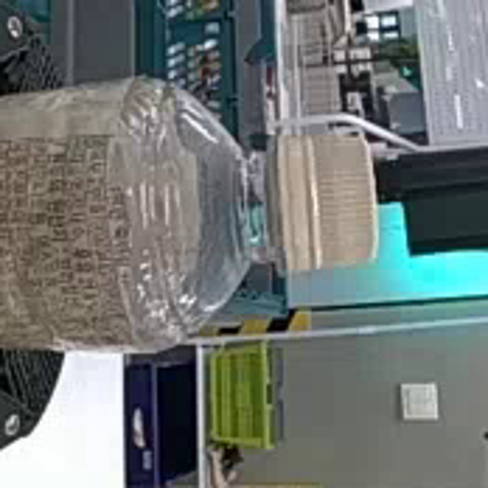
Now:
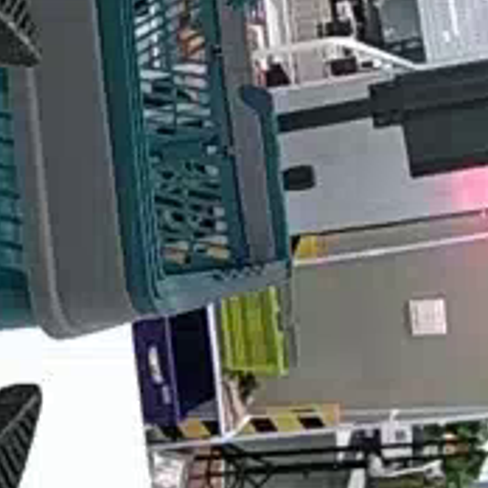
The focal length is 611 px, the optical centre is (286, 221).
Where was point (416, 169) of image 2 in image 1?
[415, 248]
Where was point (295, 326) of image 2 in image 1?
[284, 402]
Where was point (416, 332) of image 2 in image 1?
[407, 416]
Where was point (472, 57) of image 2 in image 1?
[473, 143]
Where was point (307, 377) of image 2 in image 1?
[291, 456]
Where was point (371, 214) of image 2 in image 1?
[368, 292]
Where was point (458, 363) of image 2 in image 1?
[448, 452]
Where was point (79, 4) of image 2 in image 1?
[121, 21]
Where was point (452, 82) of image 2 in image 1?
[453, 165]
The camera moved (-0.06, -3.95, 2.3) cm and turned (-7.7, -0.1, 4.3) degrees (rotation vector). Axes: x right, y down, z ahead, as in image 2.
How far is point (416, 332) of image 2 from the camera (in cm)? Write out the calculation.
In image 1: (407, 416)
Lens distortion: small
With the camera's turn undone = (407, 416) rotated by (7.7, 0.1, -4.3) degrees = (415, 320)
Disparity in y = 320 − 332 = -12 px
Pixels from centre = 320 − 221 = 99 px
Depth = (focal length × move down − pixels from centre × move ahead) / disparity = (611 × (-3.95) − 99 × 2.3) / (-12) = (-2413.45 − 227.7) / (-12) = -2641.15 / (-12) = 220.1 cm
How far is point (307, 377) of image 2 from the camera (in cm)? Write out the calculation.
In image 1: (291, 456)
Lens distortion: small
With the camera's turn undone = (291, 456) rotated by (7.7, 0.1, -4.3) degrees = (306, 365)
Disparity in y = 365 − 377 = -12 px
Pixels from centre = 365 − 221 = 144 px
Depth = (focal length × move down − pixels from centre × move ahead) / disparity = (611 × (-3.95) − 144 × 2.3) / (-12) = (-2413.45 − 331.2) / (-12) = -2744.65 / (-12) = 228.7 cm
